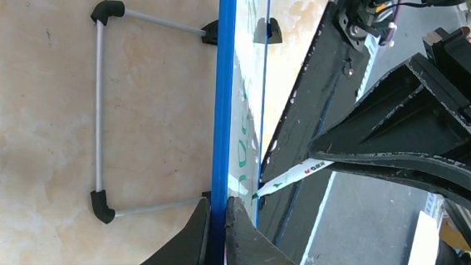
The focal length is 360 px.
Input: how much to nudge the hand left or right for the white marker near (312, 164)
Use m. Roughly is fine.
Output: 0.06 right
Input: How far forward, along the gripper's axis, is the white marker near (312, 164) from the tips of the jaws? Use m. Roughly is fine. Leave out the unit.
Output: 0.07
